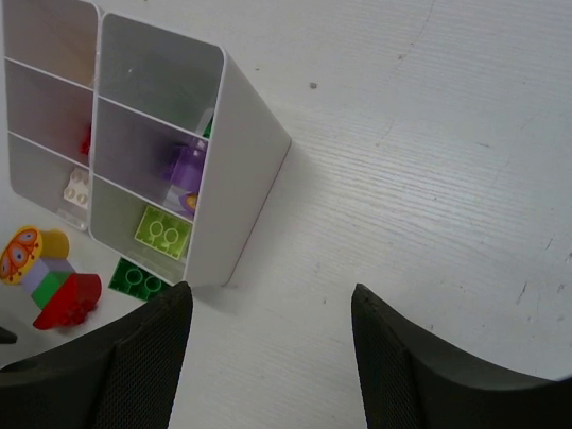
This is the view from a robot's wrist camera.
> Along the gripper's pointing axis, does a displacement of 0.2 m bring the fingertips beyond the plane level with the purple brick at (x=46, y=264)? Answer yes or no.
Yes.
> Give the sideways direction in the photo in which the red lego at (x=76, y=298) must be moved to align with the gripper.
right
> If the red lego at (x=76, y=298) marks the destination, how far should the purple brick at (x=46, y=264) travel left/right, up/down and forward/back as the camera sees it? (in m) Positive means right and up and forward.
[0.033, -0.030, -0.009]
